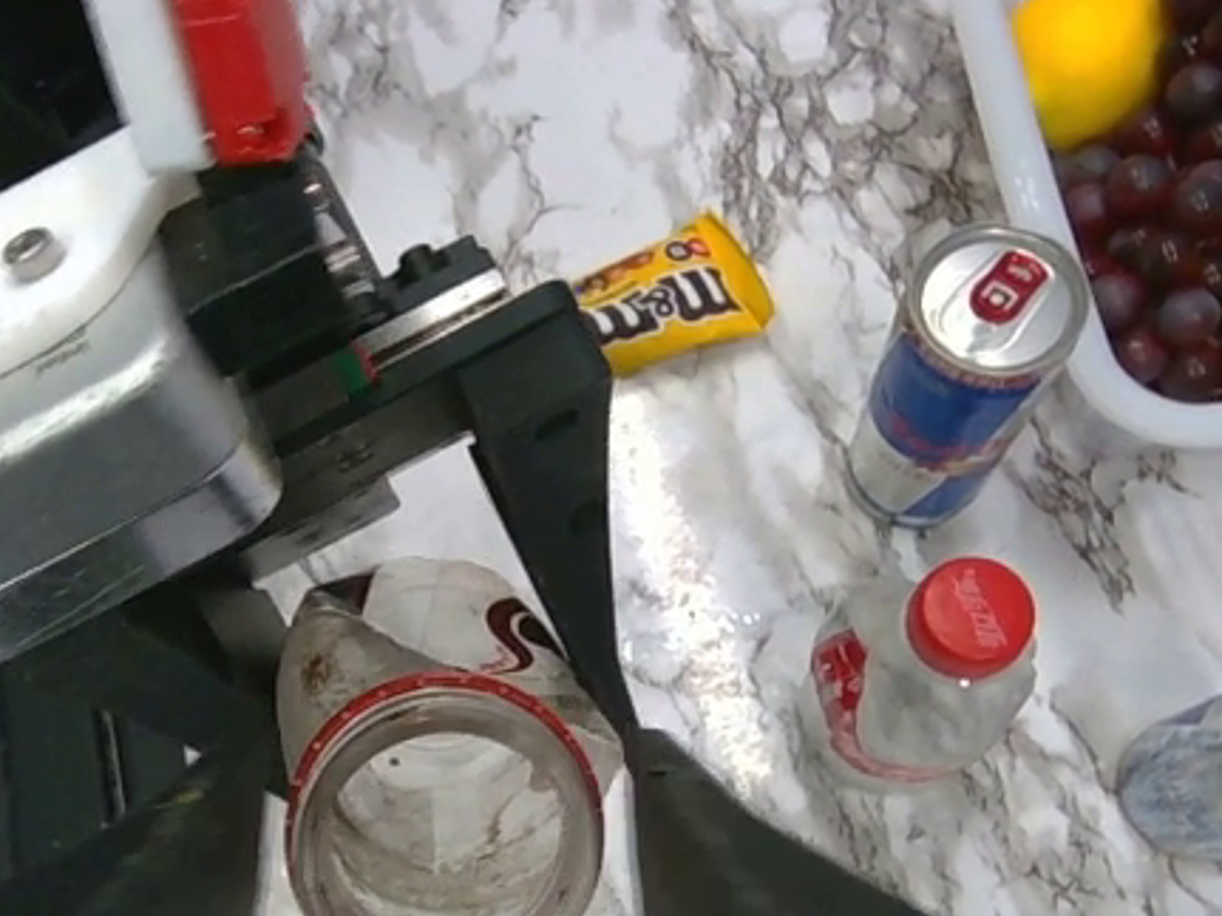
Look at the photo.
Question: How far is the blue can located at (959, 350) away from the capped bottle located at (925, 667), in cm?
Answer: Approximately 9.8 cm.

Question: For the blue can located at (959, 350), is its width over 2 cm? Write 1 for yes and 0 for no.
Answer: 1

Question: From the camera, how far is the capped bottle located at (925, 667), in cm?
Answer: Approximately 30.1 cm.

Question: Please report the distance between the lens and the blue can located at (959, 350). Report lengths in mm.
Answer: Approximately 327 mm.

